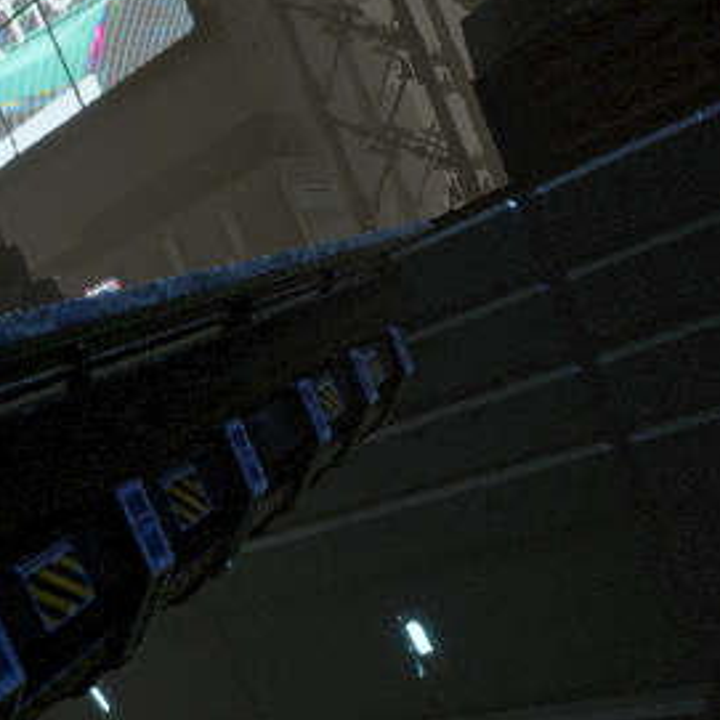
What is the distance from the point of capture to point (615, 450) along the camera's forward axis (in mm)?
9870

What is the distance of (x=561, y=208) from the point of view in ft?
31.2

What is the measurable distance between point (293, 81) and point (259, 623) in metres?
17.2

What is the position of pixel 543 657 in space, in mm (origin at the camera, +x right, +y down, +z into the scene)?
(2175, 3713, 10700)

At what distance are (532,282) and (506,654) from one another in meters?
4.62

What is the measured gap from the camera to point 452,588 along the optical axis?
1088 centimetres

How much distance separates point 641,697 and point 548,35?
7557 millimetres

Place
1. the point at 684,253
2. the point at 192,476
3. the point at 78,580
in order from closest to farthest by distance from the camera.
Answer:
the point at 78,580 < the point at 192,476 < the point at 684,253

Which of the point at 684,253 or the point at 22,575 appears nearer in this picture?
the point at 22,575

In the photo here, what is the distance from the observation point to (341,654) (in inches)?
455

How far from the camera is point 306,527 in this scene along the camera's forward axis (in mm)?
11200

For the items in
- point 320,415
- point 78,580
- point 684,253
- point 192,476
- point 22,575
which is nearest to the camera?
point 22,575

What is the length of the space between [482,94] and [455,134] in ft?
36.9

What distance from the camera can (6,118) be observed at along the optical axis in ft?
76.7

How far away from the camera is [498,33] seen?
33.2ft

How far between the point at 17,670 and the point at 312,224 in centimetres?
1928

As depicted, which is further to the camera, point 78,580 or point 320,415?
point 320,415

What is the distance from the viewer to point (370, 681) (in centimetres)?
1150

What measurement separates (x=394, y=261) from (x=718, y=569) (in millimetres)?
4894

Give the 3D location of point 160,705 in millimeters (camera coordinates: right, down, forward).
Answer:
(-3190, 5540, 12753)

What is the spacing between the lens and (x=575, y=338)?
32.8 feet

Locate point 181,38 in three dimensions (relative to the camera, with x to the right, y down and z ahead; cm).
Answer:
(-453, -779, 2132)
